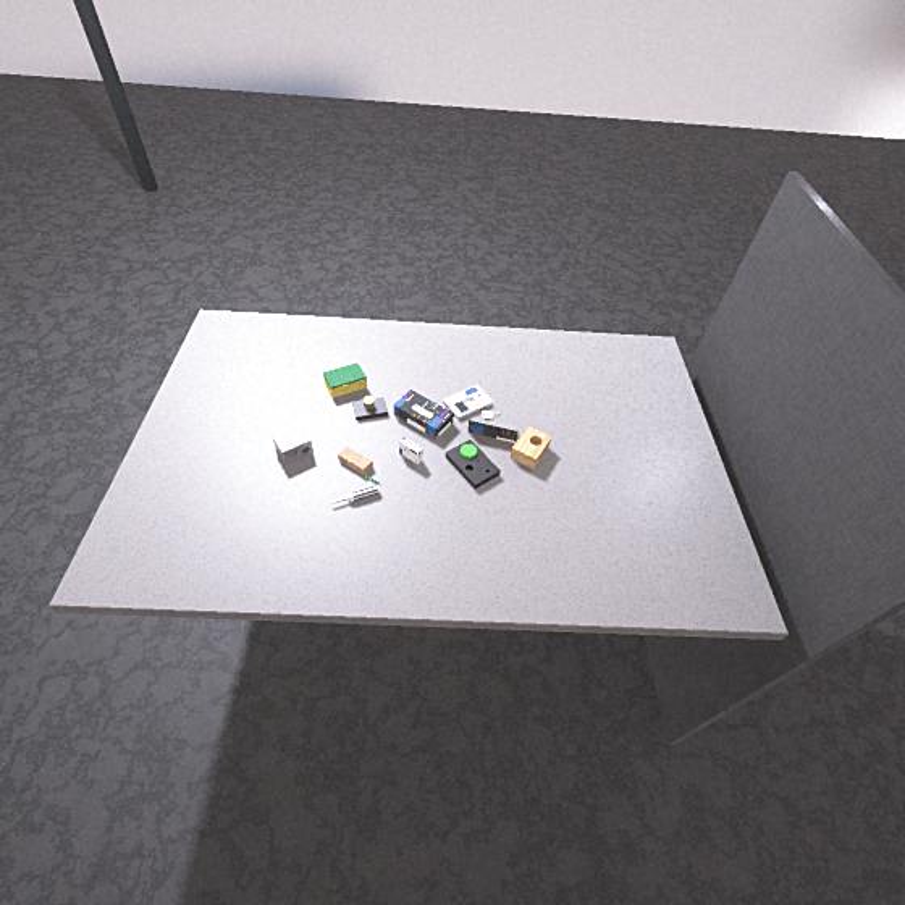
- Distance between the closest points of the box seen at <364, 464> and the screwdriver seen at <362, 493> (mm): 40
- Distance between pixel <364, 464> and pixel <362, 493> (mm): 70
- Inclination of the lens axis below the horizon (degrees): 50
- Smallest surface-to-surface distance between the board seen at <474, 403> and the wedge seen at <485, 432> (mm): 15
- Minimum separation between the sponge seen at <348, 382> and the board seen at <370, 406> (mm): 40
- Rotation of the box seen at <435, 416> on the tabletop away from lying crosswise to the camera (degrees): 35
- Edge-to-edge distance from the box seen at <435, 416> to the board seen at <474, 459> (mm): 50
